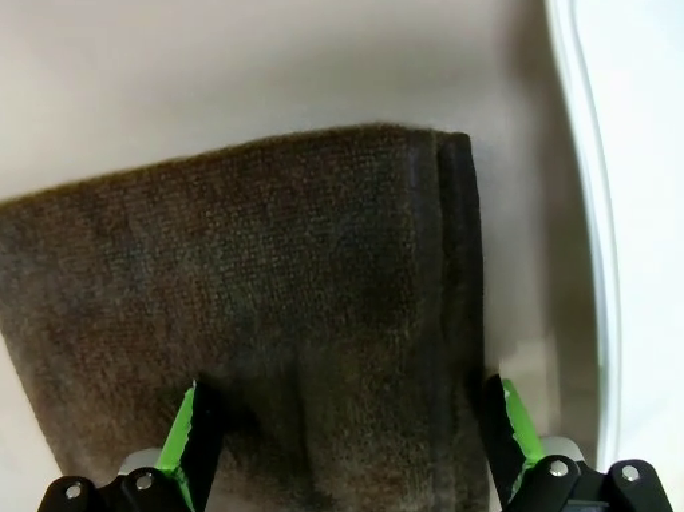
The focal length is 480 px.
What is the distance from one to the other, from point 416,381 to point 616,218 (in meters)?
0.078

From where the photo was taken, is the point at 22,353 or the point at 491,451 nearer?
the point at 491,451

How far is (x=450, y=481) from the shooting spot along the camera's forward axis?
0.146m

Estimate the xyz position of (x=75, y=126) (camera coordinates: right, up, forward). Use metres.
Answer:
(-0.085, 0.042, 0.137)

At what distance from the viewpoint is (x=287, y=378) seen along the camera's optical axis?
0.456ft

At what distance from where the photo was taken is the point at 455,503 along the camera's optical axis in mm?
149

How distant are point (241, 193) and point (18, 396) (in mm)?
137

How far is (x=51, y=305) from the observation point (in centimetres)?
14.4

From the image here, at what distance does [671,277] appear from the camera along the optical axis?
136mm

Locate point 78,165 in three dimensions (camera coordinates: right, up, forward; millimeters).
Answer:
(-85, 29, 140)

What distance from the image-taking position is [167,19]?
0.128 meters

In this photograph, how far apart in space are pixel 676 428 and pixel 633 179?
0.101 m

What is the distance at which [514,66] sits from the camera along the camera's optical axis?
0.413ft

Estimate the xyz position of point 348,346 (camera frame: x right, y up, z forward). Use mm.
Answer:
(2, -25, 135)

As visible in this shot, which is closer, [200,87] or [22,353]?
[200,87]

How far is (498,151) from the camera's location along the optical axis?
0.133 metres

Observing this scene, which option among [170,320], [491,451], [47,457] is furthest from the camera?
[47,457]

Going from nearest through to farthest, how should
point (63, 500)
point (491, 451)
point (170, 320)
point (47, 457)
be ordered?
point (63, 500)
point (491, 451)
point (170, 320)
point (47, 457)

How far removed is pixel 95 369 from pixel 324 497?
88mm

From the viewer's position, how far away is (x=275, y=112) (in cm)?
13.3

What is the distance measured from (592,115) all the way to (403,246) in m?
0.065

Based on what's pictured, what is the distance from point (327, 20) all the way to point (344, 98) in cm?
2.3
